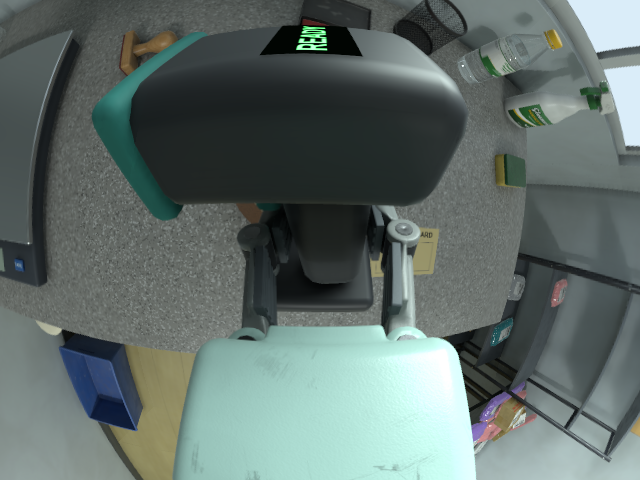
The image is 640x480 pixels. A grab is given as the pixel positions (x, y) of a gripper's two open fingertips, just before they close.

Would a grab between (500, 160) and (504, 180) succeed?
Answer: No

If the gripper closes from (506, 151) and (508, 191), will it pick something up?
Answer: Yes

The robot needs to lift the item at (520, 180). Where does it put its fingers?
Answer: [[506, 152], [508, 191]]

